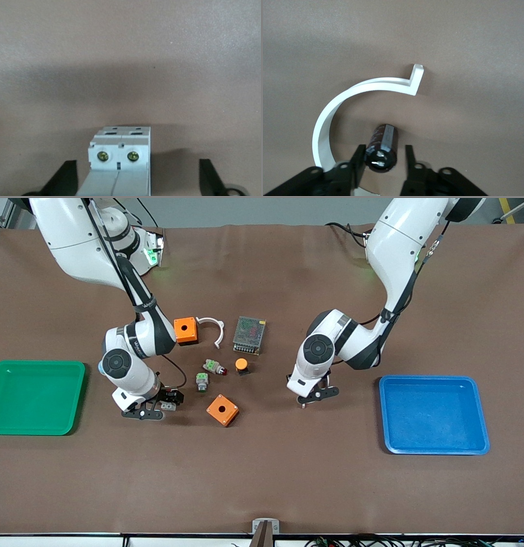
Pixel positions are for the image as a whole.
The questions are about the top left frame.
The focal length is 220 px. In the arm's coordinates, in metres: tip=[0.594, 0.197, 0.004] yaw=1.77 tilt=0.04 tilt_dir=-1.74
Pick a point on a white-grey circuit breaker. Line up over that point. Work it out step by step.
White-grey circuit breaker: at (118, 175)
Going straight down, the gripper lands at: (138, 164)
Gap right in the picture ≈ -0.008 m
Gap up in the picture ≈ 0.012 m, after correcting for the viewing angle (in raw pixels, the point is below the landing spot)
Picture right, in the arm's axes = (cos(yaw), sin(yaw)) = (cos(1.77), sin(1.77)) = (-0.198, 0.980)
Picture up, in the arm's axes = (-sin(yaw), cos(yaw)) = (-0.980, -0.198)
Move = gap right * picture right + gap up * picture up = -0.008 * (-0.198, 0.980) + 0.012 * (-0.980, -0.198) = (-0.010, -0.010) m
Goal = tip + move = (0.594, 0.197) + (-0.010, -0.010) = (0.584, 0.187) m
Length of the move = sqrt((-0.010)^2 + (-0.010)^2) = 0.014 m
Lined up already (within 0.02 m)? 0.014 < 0.02, so yes
